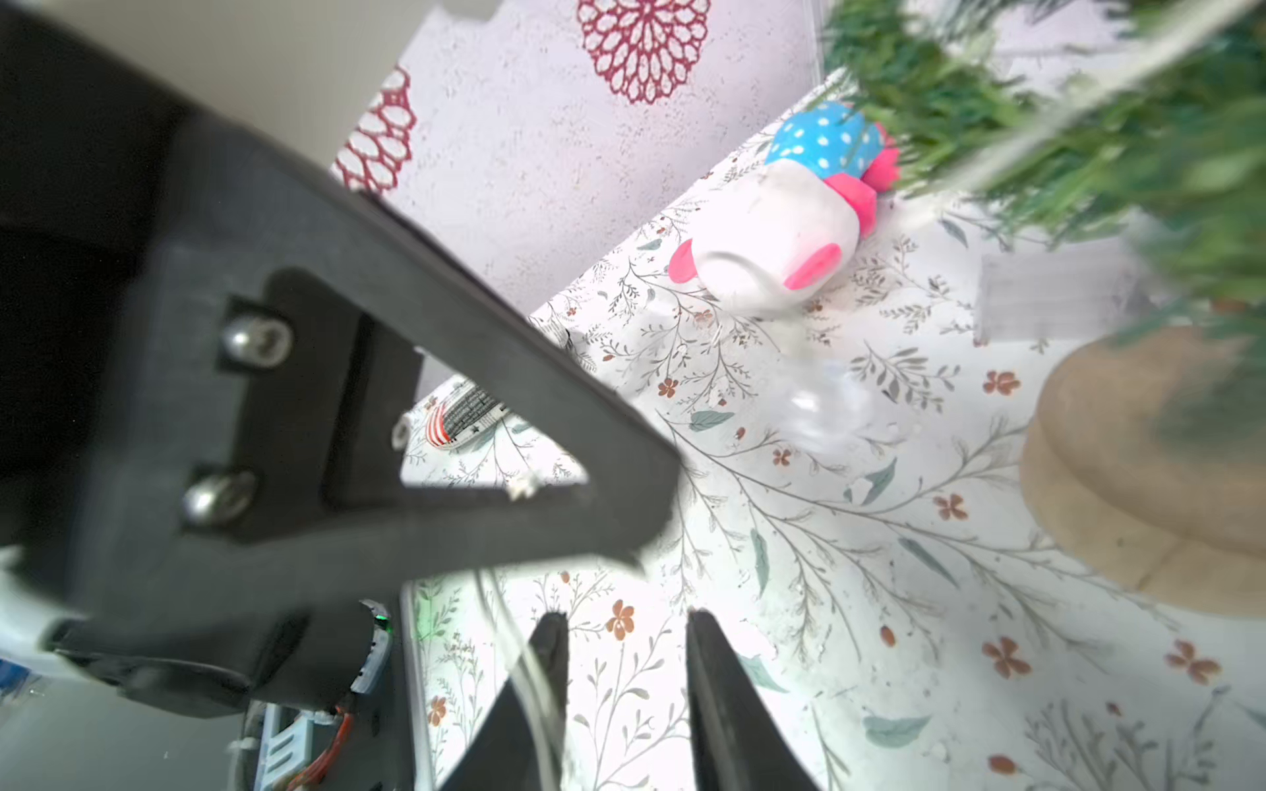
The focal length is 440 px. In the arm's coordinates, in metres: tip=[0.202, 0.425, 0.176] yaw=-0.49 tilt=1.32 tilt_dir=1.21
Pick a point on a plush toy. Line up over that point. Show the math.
Plush toy: at (784, 223)
Where the gripper would land: (630, 639)
Offset right in the picture ≈ 0.082 m
Offset up in the picture ≈ 0.266 m
Picture right, in the arm's axes = (cos(yaw), sin(yaw)) = (cos(-0.49), sin(-0.49)) = (0.882, -0.471)
Picture up, in the arm's axes = (-sin(yaw), cos(yaw)) = (0.471, 0.882)
Move = offset right × picture right + offset up × picture up = 0.082 × (0.882, -0.471) + 0.266 × (0.471, 0.882) = (0.198, 0.196) m
New position = tip + move = (0.202, 0.425) + (0.198, 0.196) = (0.400, 0.621) m
Distance to move = √(0.198² + 0.196²) = 0.279 m
Lined up before the move (within 0.02 m)? 0.279 ≥ 0.02, so no
